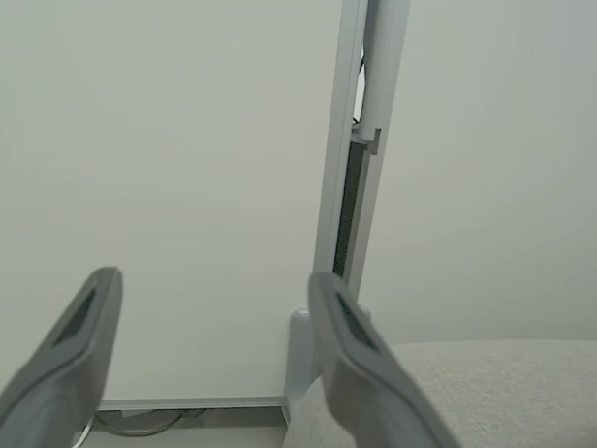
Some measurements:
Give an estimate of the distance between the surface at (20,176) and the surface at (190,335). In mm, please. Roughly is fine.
Around 318 mm.

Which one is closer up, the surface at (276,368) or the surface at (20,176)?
The surface at (20,176).

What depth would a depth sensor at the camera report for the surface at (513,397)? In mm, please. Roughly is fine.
Around 363 mm.

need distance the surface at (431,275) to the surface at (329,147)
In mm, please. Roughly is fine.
Around 256 mm.

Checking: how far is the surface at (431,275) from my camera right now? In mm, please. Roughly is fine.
Around 733 mm.

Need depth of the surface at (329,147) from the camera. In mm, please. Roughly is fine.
Around 628 mm.

